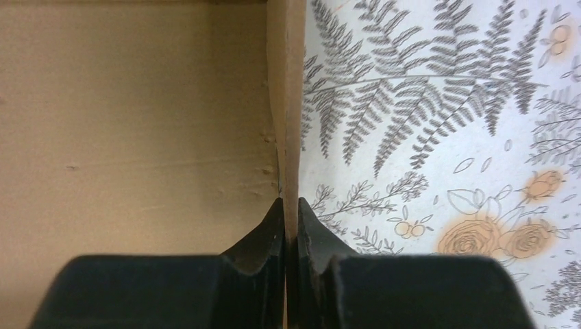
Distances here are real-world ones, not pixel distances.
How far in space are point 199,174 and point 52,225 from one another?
0.083 metres

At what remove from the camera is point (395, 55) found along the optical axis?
0.461 feet

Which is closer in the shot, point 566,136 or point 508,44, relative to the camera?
point 508,44

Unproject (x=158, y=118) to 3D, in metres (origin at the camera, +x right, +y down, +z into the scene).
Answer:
(-0.062, -0.023, 0.136)

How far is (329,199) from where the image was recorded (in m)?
0.165

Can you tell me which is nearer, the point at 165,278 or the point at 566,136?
the point at 165,278

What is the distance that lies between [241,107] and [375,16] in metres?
0.073

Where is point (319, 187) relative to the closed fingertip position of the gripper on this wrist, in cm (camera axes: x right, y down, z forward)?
(1.5, -0.8, 1.3)

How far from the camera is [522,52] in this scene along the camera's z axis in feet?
0.476

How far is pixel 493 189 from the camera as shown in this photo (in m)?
0.172

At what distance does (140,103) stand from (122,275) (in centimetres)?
11.9

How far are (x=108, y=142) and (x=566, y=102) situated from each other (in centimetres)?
23.4

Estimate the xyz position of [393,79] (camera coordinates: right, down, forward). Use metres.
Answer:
(0.049, -0.043, 0.144)

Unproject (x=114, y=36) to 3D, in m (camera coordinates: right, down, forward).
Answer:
(-0.073, -0.054, 0.121)

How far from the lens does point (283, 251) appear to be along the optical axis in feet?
0.316

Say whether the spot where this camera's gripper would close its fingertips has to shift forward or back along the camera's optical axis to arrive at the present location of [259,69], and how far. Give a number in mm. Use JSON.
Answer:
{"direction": "back", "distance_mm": 19}

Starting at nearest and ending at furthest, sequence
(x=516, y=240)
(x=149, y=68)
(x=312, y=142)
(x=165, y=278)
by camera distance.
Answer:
(x=165, y=278) → (x=149, y=68) → (x=312, y=142) → (x=516, y=240)

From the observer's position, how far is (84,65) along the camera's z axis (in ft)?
0.408

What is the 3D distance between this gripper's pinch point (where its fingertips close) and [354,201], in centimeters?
4.0

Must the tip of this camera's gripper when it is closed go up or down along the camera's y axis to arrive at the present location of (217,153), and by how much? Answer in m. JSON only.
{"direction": "up", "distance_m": 0.025}

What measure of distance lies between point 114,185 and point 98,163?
0.042 feet

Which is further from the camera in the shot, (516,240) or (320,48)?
(516,240)

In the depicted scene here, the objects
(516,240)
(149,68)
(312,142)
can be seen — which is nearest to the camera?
(149,68)

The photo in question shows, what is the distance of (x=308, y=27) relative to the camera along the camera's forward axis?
0.132 meters

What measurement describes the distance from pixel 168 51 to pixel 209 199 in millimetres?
72

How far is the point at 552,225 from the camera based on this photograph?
186 mm

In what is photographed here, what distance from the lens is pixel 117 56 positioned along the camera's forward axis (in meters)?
0.124
